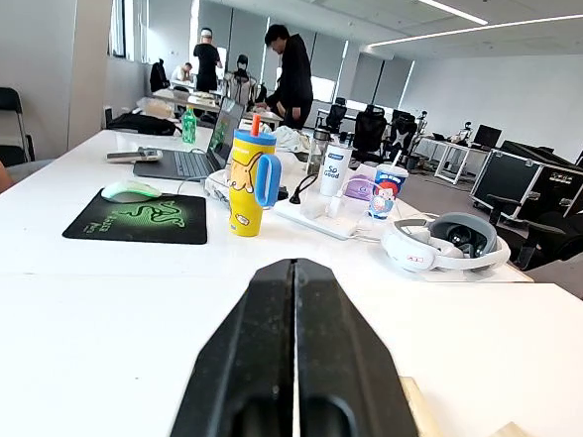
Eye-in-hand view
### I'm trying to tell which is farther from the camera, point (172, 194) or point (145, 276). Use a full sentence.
Ranking point (172, 194) and point (145, 276) by depth, the farther comes out as point (172, 194).

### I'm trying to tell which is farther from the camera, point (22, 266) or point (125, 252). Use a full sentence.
Ranking point (22, 266) and point (125, 252) by depth, the farther comes out as point (125, 252).

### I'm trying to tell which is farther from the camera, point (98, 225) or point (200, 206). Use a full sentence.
Ranking point (98, 225) and point (200, 206) by depth, the farther comes out as point (200, 206).

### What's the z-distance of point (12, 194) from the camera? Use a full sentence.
The distance between the camera and point (12, 194) comes out to 63.0 cm.

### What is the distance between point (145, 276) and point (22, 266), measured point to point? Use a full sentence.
The real-world distance between point (145, 276) and point (22, 266) is approximately 16.7 cm.

